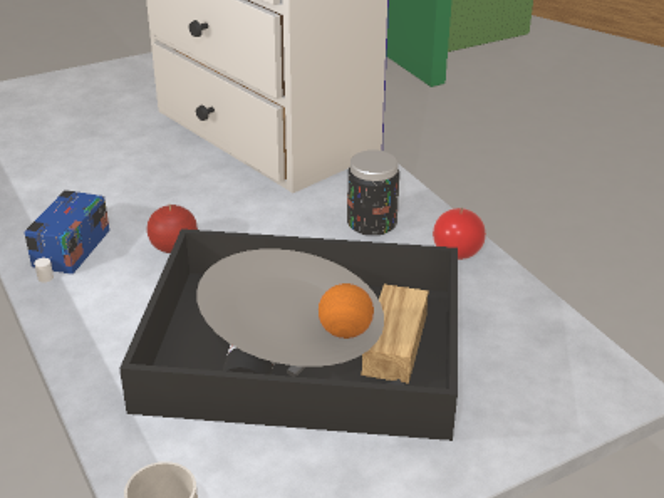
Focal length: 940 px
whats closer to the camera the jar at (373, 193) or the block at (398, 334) the block
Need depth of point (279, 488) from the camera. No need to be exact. 1.1 meters
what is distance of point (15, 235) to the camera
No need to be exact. 1.5 meters
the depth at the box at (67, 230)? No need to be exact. 1.4 meters
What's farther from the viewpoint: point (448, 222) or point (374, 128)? point (374, 128)
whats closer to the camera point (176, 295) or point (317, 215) point (176, 295)
